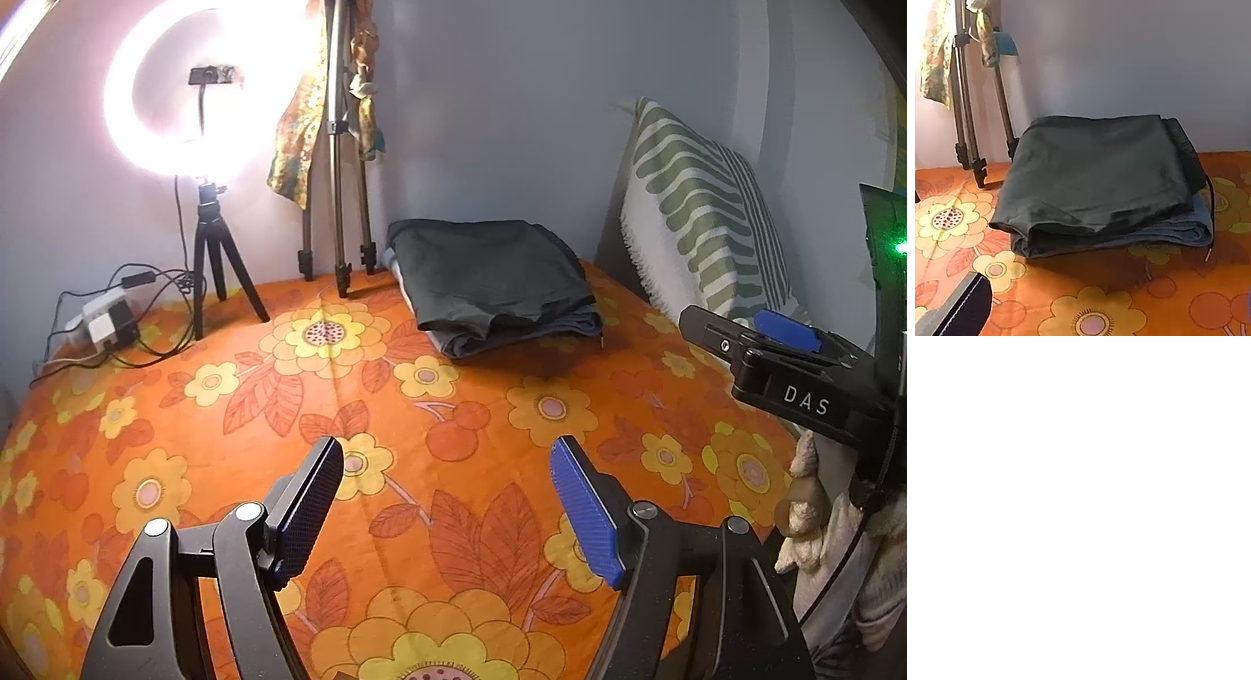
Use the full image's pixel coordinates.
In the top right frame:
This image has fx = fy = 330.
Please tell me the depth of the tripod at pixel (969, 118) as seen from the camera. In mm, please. 472 millimeters
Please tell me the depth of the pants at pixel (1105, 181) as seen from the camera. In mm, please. 405 millimeters
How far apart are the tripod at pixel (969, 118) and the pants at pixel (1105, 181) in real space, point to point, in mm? 251 millimeters
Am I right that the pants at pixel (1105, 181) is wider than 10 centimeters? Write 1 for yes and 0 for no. 1
